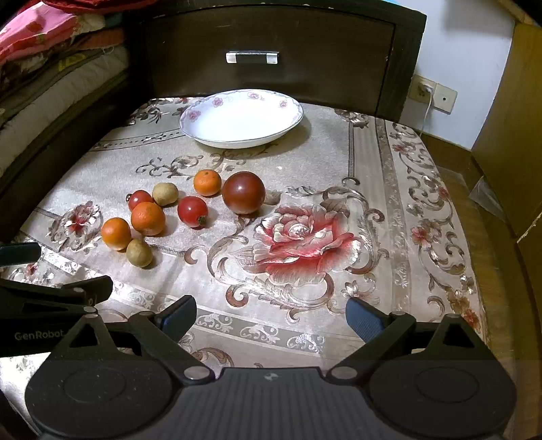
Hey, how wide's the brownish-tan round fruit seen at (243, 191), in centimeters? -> 4.0
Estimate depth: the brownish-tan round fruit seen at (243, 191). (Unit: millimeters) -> 225
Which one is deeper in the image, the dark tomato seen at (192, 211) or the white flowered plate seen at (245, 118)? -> white flowered plate
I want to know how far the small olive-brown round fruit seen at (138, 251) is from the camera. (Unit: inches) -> 7.8
